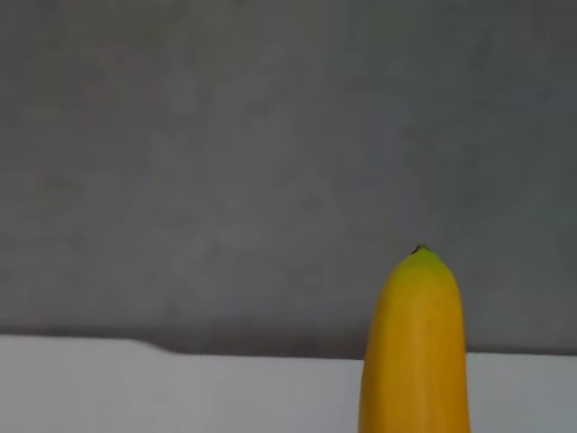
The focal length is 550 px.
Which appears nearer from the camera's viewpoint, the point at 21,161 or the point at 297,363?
the point at 21,161

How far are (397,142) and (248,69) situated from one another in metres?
0.158

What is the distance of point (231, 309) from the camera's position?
587 mm

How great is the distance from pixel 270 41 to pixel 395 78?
4.62 inches

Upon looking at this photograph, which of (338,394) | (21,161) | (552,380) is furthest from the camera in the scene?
(552,380)

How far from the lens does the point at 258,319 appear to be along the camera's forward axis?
1.970 ft

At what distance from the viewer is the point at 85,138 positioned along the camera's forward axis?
0.478 metres

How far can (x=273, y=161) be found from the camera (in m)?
0.519

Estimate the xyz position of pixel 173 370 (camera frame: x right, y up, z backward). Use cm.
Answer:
(-10.6, -14.8, -53.8)

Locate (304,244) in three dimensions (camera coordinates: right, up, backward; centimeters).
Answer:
(2.3, -2.7, -56.6)

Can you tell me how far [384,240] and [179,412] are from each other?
0.262 metres

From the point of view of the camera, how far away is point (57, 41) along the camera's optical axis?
441 millimetres

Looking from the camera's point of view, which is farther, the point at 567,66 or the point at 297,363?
the point at 297,363

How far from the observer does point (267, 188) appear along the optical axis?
0.530 m

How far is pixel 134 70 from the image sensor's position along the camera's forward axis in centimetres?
46.1

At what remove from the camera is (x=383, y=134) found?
52.1 centimetres

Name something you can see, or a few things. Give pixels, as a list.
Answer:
- banana (415, 353)

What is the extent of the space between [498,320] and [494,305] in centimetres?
2.4
